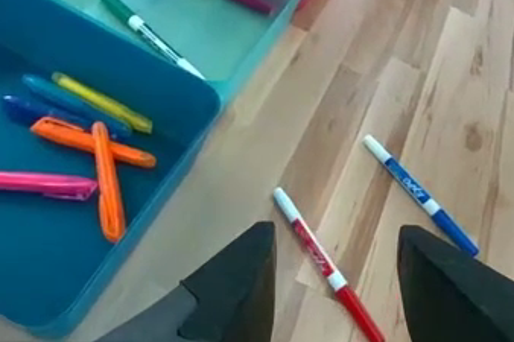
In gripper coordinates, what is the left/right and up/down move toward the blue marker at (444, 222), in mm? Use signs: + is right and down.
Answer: 109, 131
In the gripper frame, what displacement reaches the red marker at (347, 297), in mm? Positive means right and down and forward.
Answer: 22, 155, 204
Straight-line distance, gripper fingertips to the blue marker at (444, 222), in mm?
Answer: 322
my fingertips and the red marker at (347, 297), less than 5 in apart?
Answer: Nope
